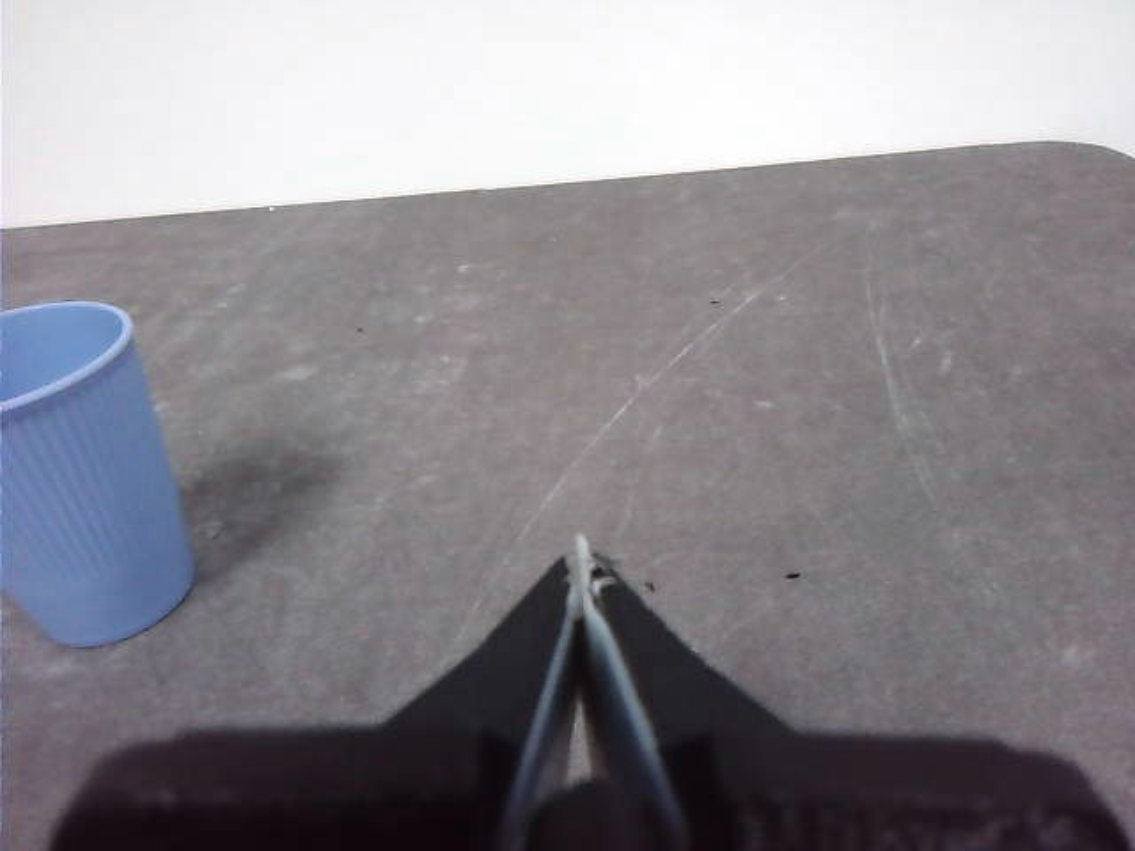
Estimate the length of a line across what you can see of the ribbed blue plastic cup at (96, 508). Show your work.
Physical size ~ 12.0 cm
Edge pixels: (96, 304), (96, 644)
Size in the image = 644 - 304 = 340 px
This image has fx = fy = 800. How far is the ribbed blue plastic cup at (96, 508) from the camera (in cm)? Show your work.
Depth = focal length * physical size / size in the image = 800 * 12.0 / 340 = 28.2 cm
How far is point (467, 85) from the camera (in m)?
0.667
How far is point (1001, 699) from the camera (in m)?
0.243
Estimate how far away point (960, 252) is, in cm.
51.7
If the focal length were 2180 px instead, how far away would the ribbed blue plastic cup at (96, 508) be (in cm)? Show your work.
Depth = focal length * physical size / size in the image = 2180 * 12.0 / 340 = 76.9 cm
